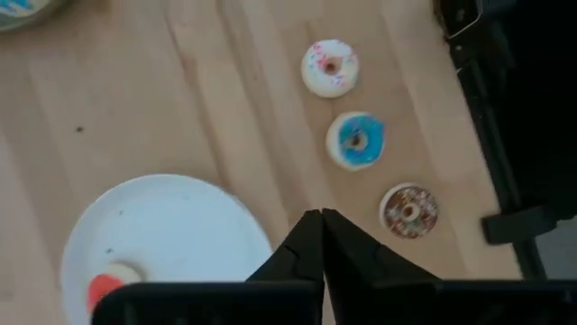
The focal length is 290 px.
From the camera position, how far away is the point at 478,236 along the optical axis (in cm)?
26.1

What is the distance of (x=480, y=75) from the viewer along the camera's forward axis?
255 millimetres

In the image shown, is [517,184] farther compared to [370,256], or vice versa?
[517,184]

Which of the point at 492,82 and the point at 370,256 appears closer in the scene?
the point at 370,256

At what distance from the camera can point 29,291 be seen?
287 millimetres

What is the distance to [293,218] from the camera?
0.885 feet

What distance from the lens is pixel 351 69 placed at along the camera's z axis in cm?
24.3

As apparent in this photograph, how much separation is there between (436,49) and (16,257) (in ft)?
1.471

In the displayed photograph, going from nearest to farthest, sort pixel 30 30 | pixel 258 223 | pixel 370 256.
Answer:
1. pixel 370 256
2. pixel 258 223
3. pixel 30 30

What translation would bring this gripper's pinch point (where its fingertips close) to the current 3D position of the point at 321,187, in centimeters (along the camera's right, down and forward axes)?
(1.8, 0.1, 15.8)

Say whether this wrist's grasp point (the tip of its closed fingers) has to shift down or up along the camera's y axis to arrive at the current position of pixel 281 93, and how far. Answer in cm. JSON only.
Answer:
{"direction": "up", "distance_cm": 8.5}

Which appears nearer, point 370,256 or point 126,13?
point 370,256

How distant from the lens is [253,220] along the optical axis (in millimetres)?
248

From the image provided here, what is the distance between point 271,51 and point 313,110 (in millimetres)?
67

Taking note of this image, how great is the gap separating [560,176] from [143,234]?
384 mm

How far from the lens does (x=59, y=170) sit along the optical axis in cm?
28.0

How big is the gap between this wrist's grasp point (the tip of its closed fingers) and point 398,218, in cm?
16.3

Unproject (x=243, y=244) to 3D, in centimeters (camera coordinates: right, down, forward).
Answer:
(-4.2, 7.0, 26.1)

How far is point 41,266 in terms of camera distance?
28.5cm

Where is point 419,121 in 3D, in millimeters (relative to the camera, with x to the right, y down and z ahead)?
(116, -40, 262)

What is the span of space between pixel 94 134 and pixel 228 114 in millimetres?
132

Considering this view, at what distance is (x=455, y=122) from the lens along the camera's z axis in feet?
0.856

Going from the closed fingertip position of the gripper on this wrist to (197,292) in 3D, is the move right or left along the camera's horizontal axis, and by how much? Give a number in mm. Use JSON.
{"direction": "left", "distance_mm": 21}

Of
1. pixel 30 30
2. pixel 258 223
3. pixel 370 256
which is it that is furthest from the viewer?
pixel 30 30

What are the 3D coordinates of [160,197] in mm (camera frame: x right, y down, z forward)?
(-120, 29, 268)

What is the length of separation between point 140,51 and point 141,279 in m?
0.215
